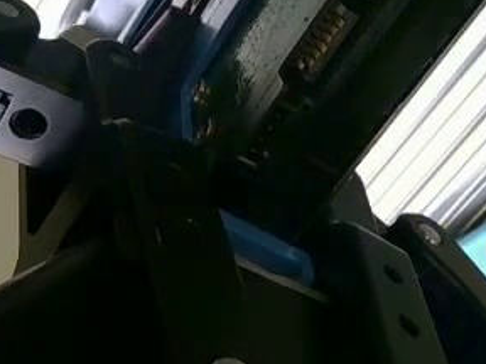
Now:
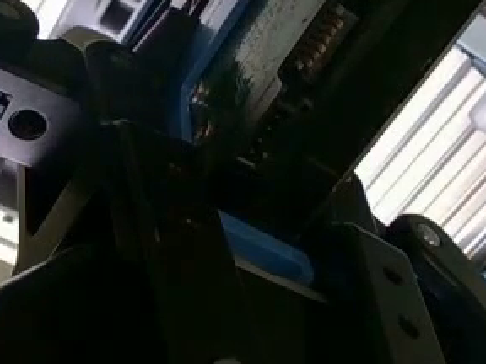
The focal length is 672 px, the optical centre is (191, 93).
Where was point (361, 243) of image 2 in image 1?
on the gripper
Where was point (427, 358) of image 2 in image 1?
on the gripper
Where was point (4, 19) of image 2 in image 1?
on the gripper
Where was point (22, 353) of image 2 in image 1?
on the gripper
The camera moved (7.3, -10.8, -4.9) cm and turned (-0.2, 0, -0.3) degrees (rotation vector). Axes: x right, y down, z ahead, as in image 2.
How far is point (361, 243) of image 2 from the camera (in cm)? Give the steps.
In image 1: it moves with the camera, so can't triangulate
Depth: about 10.4 cm
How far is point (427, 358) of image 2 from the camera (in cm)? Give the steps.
In image 1: it moves with the camera, so can't triangulate
Depth: about 8.6 cm
